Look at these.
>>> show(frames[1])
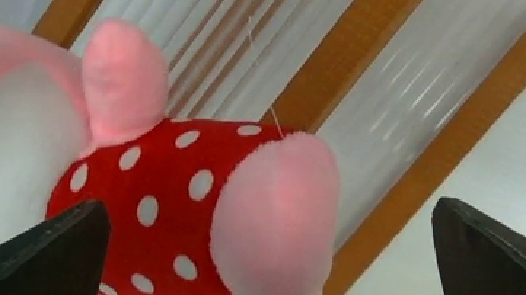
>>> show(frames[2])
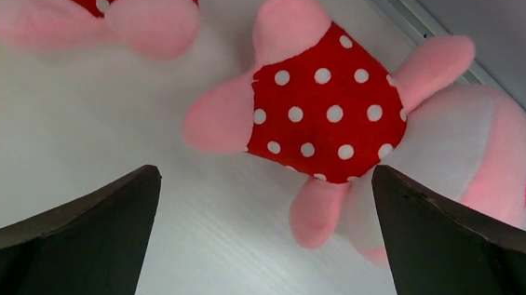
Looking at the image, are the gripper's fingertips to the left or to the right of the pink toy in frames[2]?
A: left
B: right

A

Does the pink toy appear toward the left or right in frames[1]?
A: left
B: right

A

